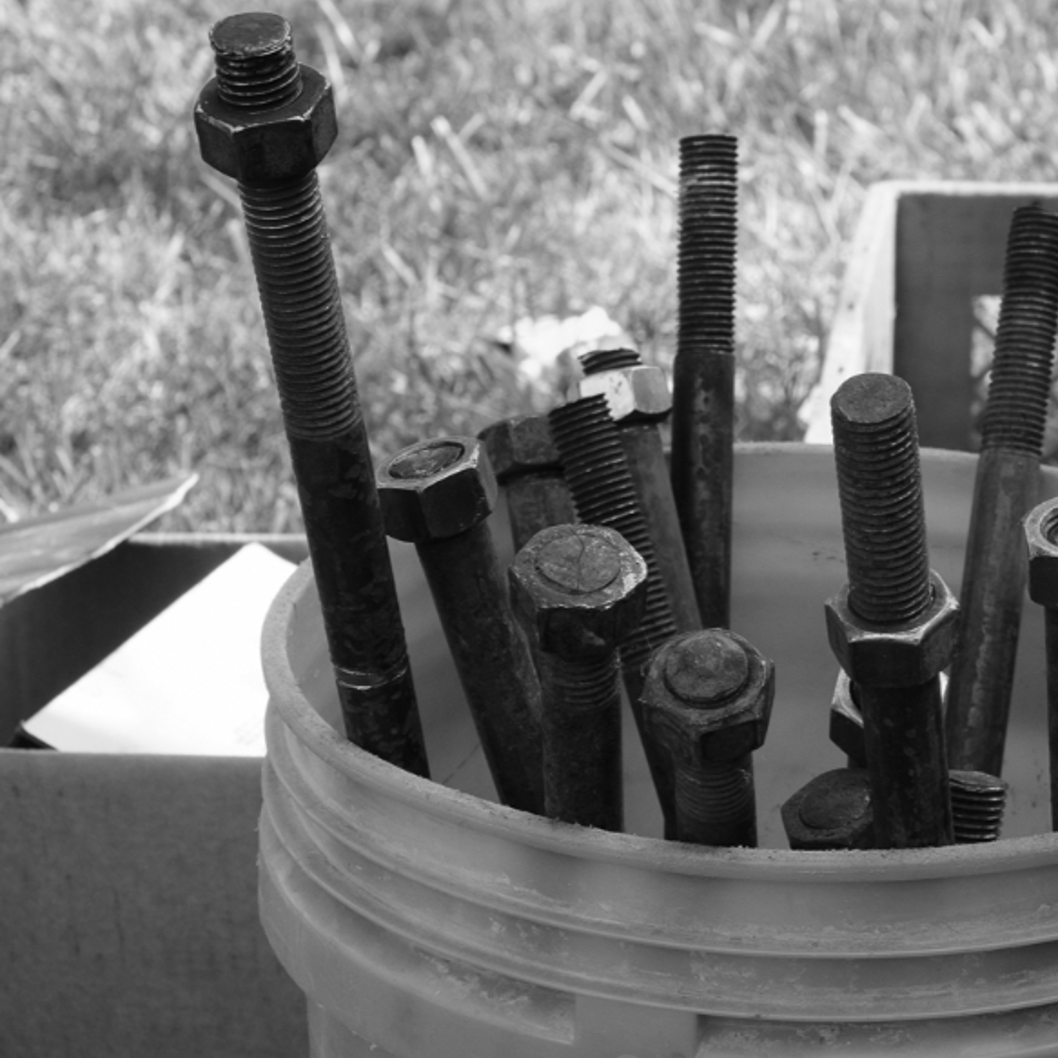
For the bolt shaft near (322,412), the width is 2.1 centimetres.
As the crow flies, the hex nut near (267,133) to the bolt shaft near (322,412) is 10.0 centimetres.
The hex nut near (267,133) sits 74.4 centimetres from the camera.
